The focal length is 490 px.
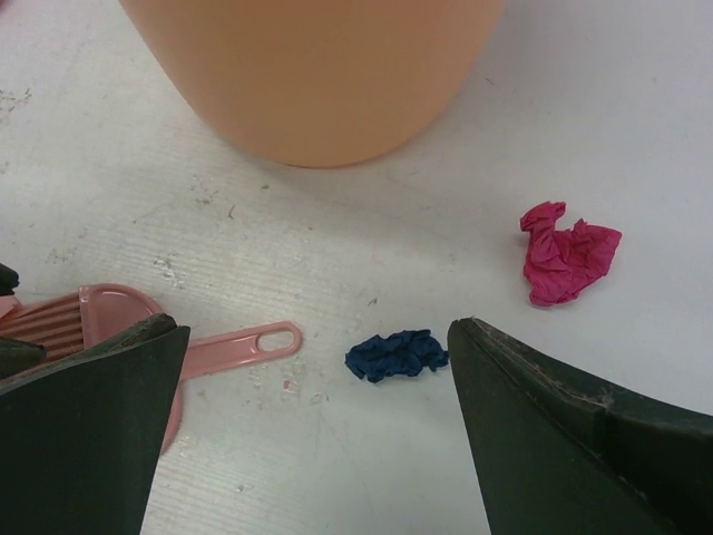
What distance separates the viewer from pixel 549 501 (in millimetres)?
87

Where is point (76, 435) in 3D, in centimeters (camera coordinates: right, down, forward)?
(-5.0, 3.0, 8.3)

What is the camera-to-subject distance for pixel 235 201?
0.32 meters

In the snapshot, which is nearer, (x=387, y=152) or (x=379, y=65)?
(x=379, y=65)

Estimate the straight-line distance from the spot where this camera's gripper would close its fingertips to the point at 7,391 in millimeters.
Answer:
84

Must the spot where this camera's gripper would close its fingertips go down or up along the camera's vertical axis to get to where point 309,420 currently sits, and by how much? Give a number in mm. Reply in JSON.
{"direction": "down", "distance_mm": 75}

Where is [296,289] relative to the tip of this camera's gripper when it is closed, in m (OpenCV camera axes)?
(-0.026, -0.004, 0.162)

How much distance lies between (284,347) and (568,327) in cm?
17.9

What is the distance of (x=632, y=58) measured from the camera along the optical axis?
0.36 meters

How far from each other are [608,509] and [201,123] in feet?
1.09

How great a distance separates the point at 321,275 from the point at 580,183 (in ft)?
0.61

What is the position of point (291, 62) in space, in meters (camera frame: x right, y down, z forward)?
(-0.029, -0.091, 0.213)

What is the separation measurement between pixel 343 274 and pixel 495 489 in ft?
0.69

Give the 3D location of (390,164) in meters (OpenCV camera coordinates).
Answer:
(0.023, -0.070, 0.333)

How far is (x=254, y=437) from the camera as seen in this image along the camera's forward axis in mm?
289

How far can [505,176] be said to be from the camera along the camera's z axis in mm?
335

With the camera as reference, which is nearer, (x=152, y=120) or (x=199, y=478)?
(x=199, y=478)

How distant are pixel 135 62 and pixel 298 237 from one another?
181 millimetres

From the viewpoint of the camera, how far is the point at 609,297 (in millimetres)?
319

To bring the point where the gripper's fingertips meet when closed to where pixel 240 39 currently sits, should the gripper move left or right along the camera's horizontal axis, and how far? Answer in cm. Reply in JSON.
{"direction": "left", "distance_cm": 3.6}

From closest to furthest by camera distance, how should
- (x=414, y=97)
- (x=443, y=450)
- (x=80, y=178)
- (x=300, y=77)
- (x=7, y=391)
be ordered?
(x=7, y=391) → (x=300, y=77) → (x=414, y=97) → (x=443, y=450) → (x=80, y=178)

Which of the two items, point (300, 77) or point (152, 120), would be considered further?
point (152, 120)

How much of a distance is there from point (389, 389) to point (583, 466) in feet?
0.75

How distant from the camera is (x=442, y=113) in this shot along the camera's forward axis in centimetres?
34.4

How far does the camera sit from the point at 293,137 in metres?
0.28

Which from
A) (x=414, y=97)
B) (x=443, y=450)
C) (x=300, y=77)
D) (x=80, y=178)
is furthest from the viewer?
(x=80, y=178)

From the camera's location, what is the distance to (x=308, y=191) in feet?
1.07
